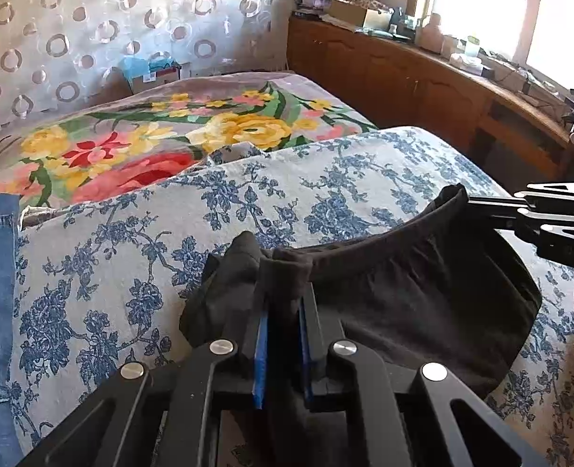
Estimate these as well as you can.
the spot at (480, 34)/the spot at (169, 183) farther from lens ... the spot at (480, 34)
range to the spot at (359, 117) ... 98.1 cm
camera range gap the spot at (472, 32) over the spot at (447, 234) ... 88.9 cm
